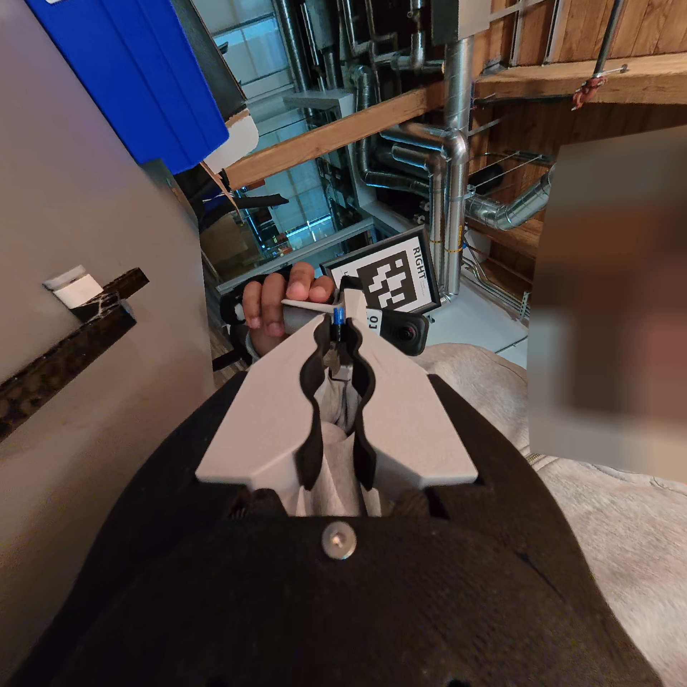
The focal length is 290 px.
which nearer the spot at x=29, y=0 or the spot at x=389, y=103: the spot at x=29, y=0
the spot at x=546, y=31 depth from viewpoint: 2.2 metres
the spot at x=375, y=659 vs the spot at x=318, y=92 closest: the spot at x=375, y=659
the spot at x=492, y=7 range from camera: 2.4 metres
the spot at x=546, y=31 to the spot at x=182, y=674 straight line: 3.6 metres
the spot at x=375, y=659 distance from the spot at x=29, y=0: 0.4 metres
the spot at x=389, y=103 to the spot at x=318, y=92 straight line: 2.9 metres
